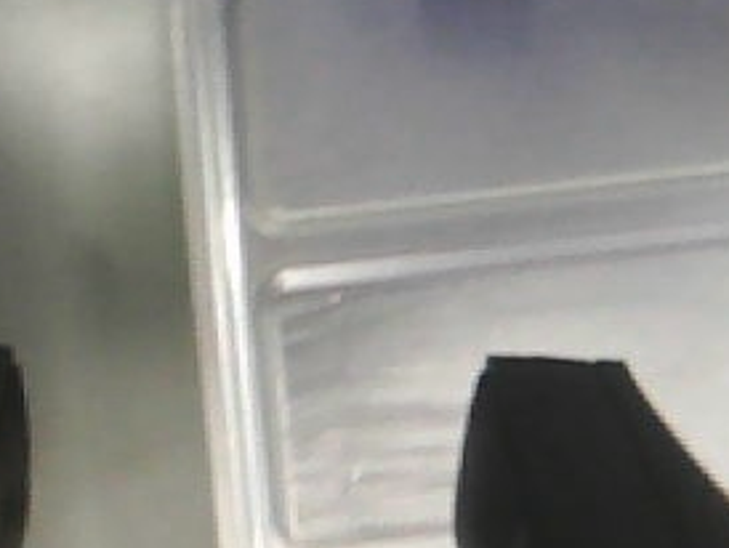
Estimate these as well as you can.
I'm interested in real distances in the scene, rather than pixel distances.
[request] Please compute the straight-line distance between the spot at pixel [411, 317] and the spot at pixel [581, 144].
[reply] Close to 3.2 cm.
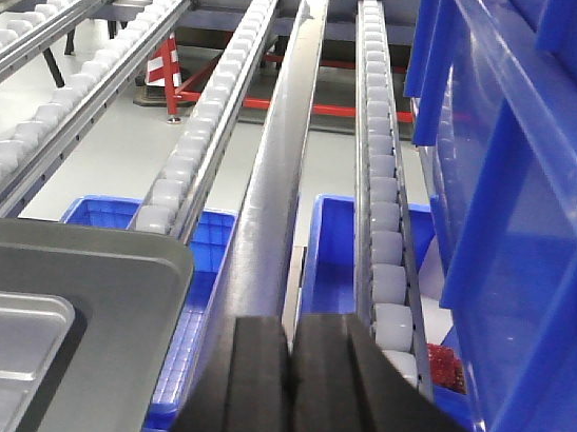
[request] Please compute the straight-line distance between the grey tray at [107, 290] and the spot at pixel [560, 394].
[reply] Close to 25.5 cm.
